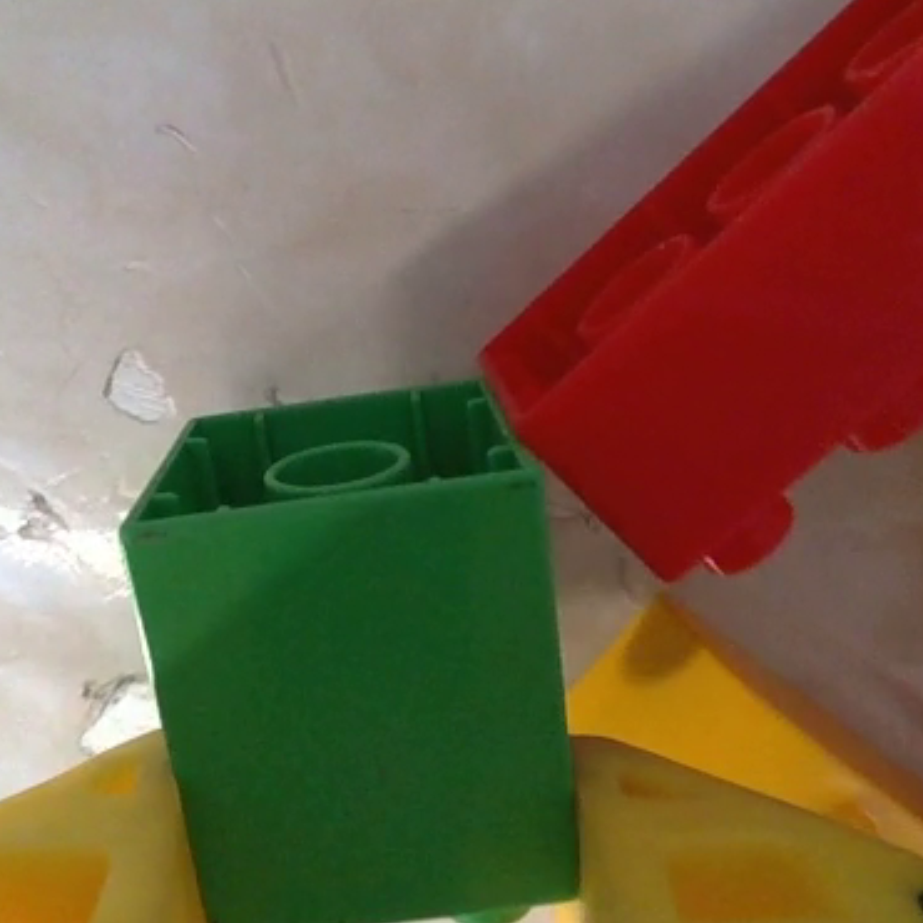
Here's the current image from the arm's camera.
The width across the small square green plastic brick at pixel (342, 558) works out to 0.032 m.
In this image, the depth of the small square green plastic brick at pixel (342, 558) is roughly 0.075 m.
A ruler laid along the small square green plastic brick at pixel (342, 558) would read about 0.048 m.
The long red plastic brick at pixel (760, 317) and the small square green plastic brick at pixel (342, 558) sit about 0.037 m from each other.
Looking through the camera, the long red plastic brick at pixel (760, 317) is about 0.074 m away.
